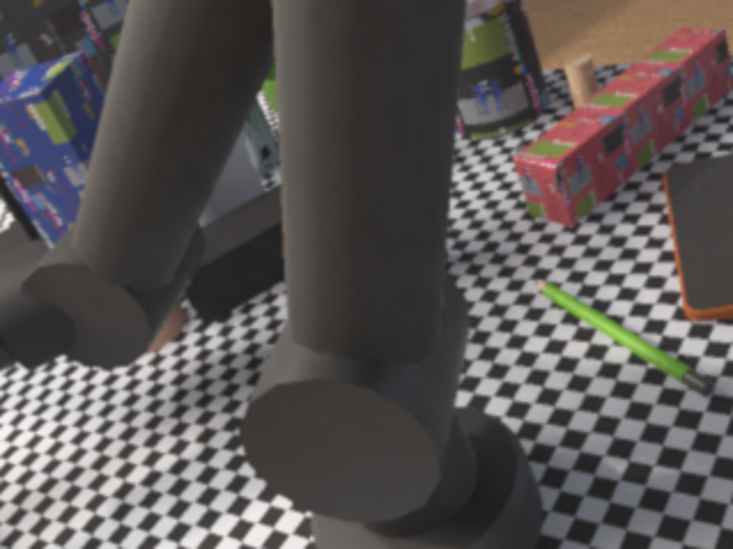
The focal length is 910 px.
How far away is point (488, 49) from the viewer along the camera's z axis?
697 millimetres

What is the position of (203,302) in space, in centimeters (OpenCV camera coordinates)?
(-11.6, 1.9, 66.0)

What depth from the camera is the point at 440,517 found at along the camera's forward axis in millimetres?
391

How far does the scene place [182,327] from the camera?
679 mm

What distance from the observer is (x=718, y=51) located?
64.8cm

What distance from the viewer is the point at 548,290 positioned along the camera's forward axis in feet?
1.780

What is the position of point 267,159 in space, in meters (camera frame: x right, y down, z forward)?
(-0.091, -0.107, 0.846)

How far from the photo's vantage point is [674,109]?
63.4 centimetres

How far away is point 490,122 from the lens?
2.402ft

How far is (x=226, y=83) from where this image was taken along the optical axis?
1.160 ft

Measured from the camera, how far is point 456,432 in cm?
39.0

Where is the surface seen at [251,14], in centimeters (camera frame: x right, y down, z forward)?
(-4.0, -9.2, 31.8)

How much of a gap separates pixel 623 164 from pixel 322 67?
0.396 m
